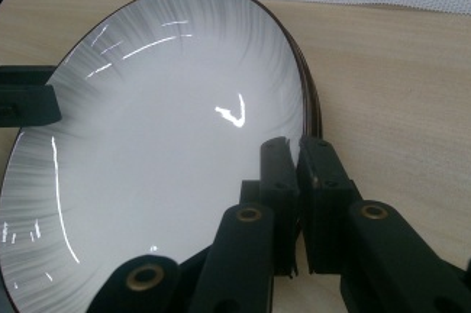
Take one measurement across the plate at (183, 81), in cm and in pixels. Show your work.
Real size ≈ 19.3 cm
Opposite edges: (3, 277), (275, 18)
Apparent size = √((275 - 3)² + (277 - 18)²) = 376 px
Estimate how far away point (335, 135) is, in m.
0.161
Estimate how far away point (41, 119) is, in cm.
18.1
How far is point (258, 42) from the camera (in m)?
0.167
